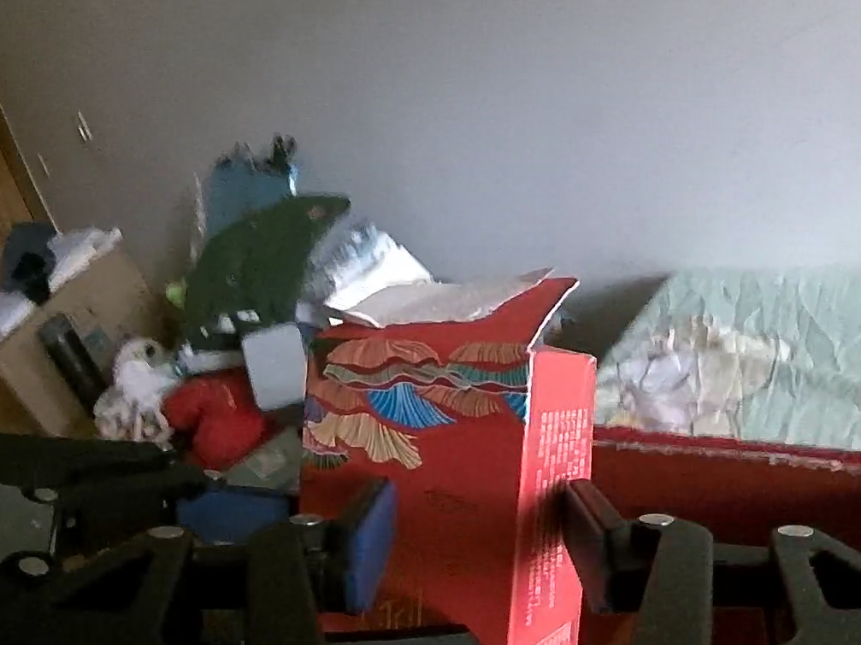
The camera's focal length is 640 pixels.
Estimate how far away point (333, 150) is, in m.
0.916
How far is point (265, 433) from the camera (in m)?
0.685
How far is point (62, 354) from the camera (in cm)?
82.9
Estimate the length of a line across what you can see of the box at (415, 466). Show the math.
Actual span ≈ 7.1 cm
Opposite edges: (306, 461), (587, 474)
Apparent span = √((587 − 306)² + (474 − 461)²) = 281 px
